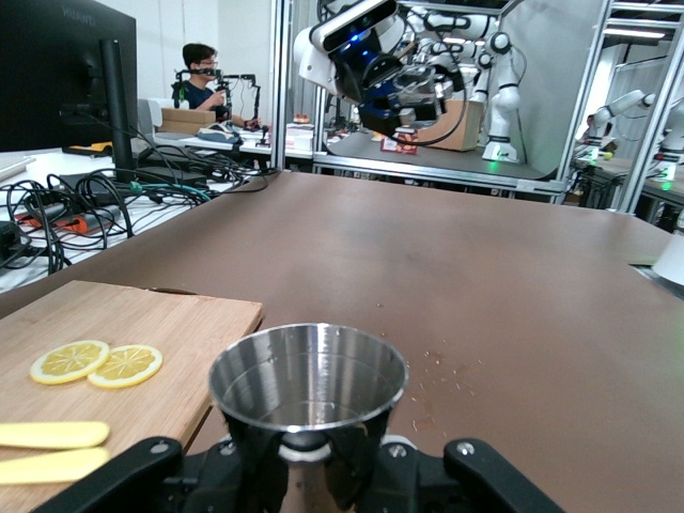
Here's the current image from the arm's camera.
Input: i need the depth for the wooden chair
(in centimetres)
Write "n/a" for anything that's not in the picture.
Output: n/a
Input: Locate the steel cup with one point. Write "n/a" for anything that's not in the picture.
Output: (308, 376)
